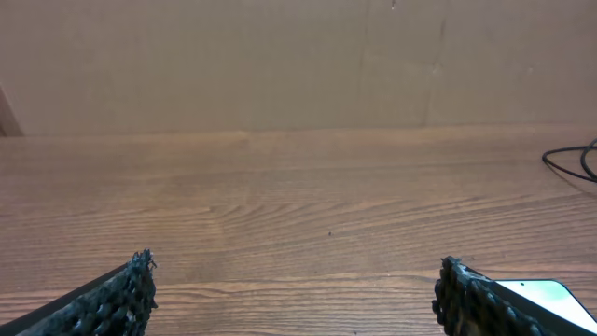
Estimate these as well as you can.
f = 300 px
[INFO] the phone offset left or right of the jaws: right: 22.6 centimeters
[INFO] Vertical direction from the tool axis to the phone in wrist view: down
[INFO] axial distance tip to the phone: 12.5 centimeters
